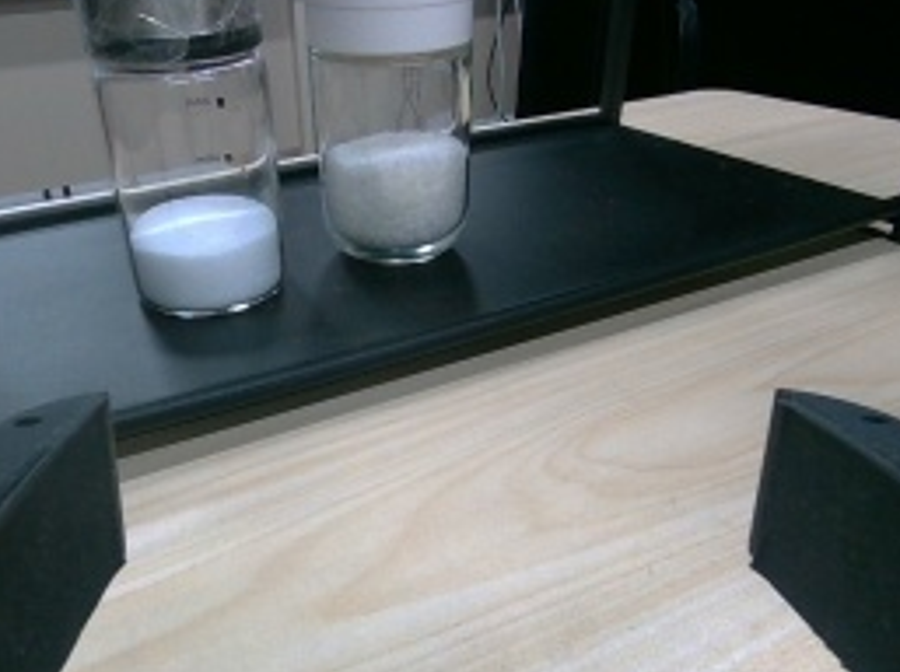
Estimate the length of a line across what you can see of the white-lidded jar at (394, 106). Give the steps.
Physical span: about 5.8 cm
Edges: (313, 106), (471, 106)
Span in pixels = 471 - 313 = 158 px
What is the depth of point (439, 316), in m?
0.267
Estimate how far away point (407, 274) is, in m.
0.298
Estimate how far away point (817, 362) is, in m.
0.251
